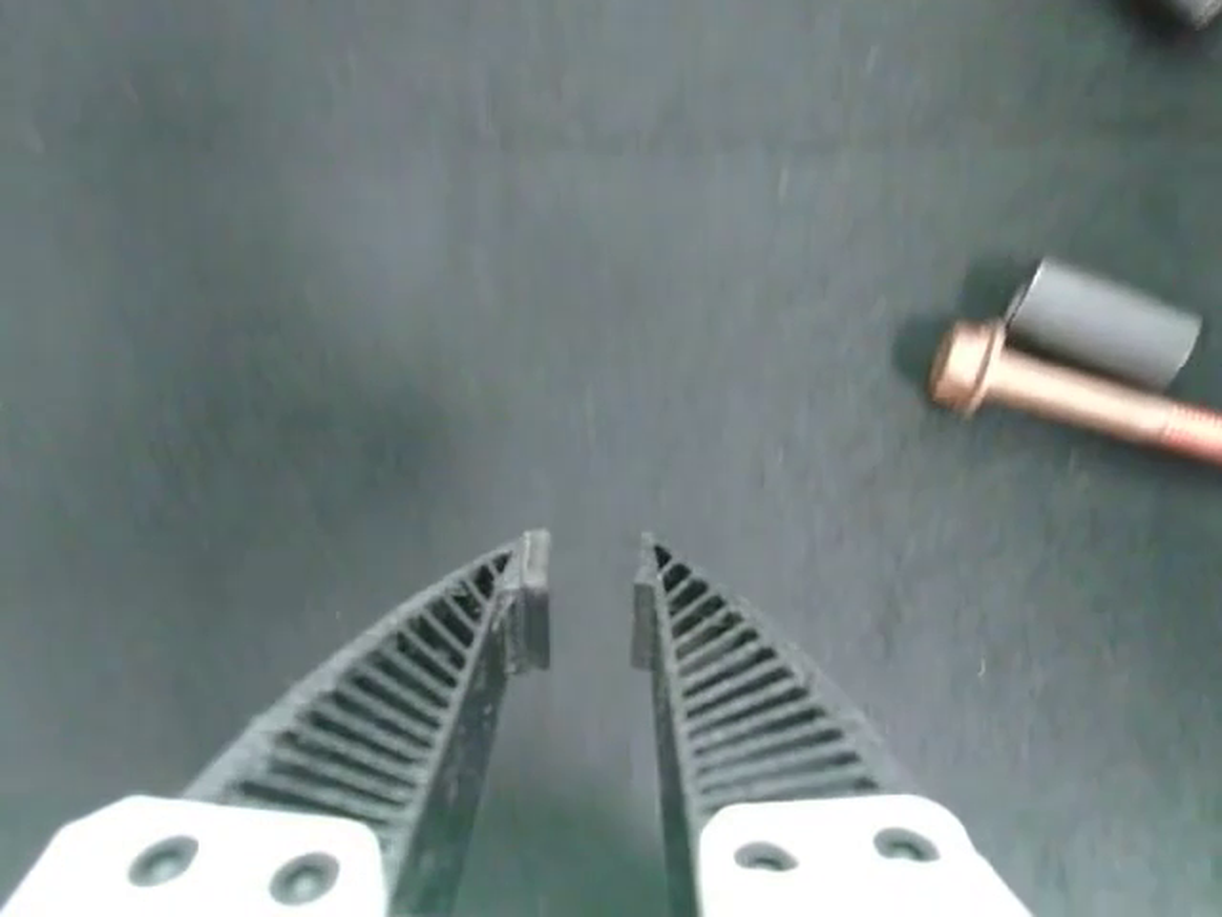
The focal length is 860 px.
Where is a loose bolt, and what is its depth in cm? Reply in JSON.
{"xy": [1079, 402], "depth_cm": 18.2}
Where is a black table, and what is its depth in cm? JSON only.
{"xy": [289, 251], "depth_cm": 22.4}
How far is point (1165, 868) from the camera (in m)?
0.18
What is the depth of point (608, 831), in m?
0.20
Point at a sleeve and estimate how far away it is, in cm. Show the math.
Position in the image: (1108, 321)
Edge pixels: (1086, 368), (1116, 283)
Span in pixels = √((1116 - 1086)² + (368 - 283)²) = 90 px
Physical span ≈ 1.8 cm
Depth = focal length · physical span / span in pixels = 860 · 1.8 / 90 = 17.2 cm
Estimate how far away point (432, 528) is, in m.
0.21
